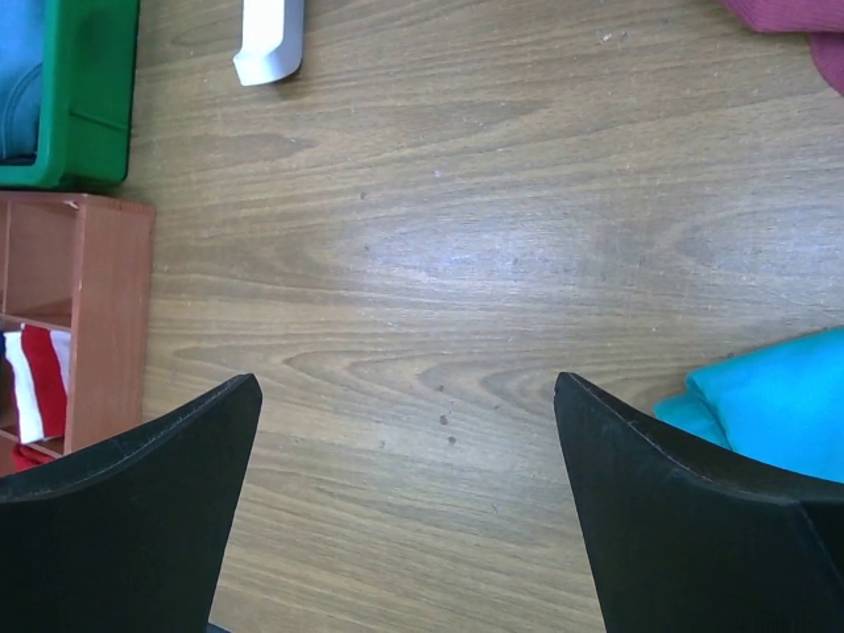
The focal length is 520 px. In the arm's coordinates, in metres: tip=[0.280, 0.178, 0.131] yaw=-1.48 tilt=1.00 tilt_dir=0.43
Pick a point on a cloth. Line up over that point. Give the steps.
Cloth: pixel (769, 405)
Spot straight below the gripper: (520, 368)
Offset right in the image ≈ 0.098 m
Offset up in the image ≈ -0.010 m
Image right, in the arm's axes = (cos(yaw), sin(yaw)) = (cos(-1.48), sin(-1.48)) = (0.091, -0.996)
Image up, in the arm's axes = (-sin(yaw), cos(yaw)) = (0.996, 0.091)
Move = offset right · image right + offset up · image up = 0.098 · (0.091, -0.996) + (-0.010) · (0.996, 0.091) = (-0.001, -0.099) m
Target = tip + move = (0.280, 0.178) + (-0.001, -0.099) = (0.279, 0.079) m
Distance to move = √((-0.001)² + (-0.099)²) = 0.099 m
Lined up before the move (within 0.02 m)? 0.099 ≥ 0.02, so no
